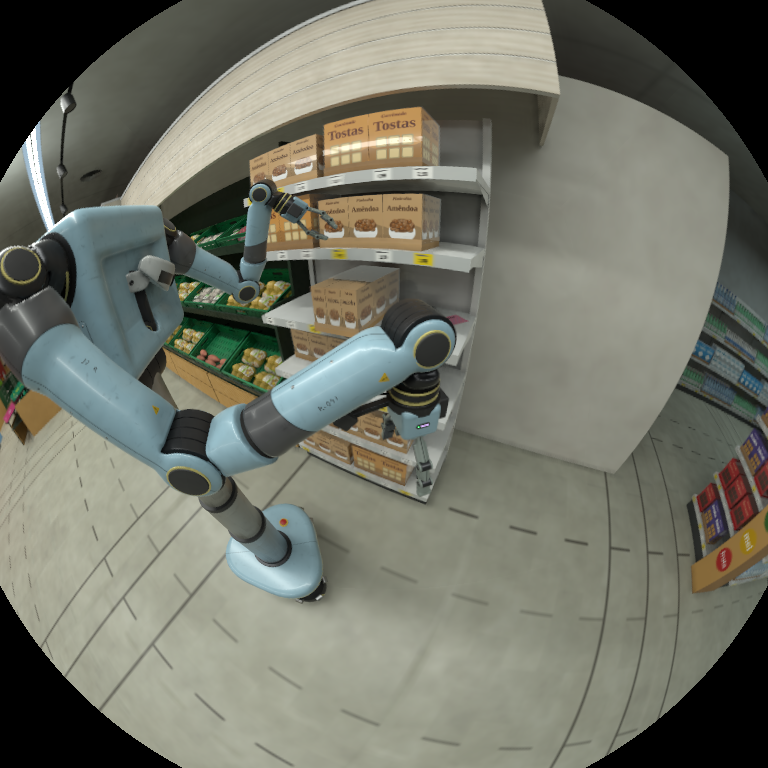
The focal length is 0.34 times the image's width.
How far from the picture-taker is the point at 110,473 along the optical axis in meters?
1.35

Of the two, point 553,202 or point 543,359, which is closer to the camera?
point 553,202

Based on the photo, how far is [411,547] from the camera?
4.040 ft

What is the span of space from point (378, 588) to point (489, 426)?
4.308 ft

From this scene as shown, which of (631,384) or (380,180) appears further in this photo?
(631,384)

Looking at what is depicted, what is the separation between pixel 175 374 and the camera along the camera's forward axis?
8.596 feet

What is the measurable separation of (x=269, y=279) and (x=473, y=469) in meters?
1.96

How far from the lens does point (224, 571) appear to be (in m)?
1.02

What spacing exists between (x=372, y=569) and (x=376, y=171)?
1.67 meters

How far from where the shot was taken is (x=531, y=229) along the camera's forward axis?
3.268ft

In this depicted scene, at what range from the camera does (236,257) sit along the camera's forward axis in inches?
76.43

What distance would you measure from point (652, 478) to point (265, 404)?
9.163 ft

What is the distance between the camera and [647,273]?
76.1 centimetres

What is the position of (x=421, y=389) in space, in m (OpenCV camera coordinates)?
(0.042, 0.006, 0.292)

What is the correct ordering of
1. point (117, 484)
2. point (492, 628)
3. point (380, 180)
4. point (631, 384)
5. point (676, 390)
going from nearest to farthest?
point (380, 180)
point (492, 628)
point (631, 384)
point (117, 484)
point (676, 390)

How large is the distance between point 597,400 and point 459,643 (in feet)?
5.22

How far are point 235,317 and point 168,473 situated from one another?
5.078 ft

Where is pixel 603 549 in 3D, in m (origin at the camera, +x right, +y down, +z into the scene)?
(1.399, 1.055, 1.001)

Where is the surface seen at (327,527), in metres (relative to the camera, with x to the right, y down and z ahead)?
(-0.326, 0.827, 1.327)

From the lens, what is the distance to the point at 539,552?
1.11 metres

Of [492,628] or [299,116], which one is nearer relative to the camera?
[299,116]

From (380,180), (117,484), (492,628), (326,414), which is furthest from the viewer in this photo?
(117,484)

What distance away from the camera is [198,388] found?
231.2 cm
